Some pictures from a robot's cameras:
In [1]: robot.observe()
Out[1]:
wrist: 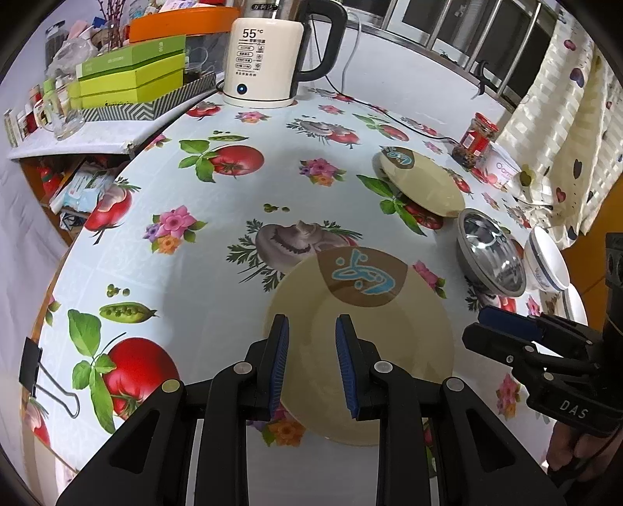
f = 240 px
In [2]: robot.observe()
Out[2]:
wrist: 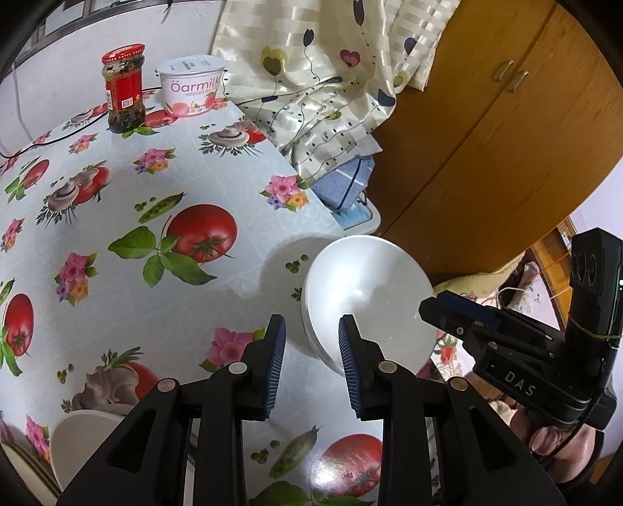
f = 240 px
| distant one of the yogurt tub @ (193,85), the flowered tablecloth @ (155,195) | The yogurt tub. |
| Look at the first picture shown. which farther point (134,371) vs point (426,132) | Point (426,132). |
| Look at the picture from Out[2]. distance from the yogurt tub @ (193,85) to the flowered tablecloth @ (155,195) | 0.185 metres. |
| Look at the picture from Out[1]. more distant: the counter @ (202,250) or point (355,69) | Point (355,69). |
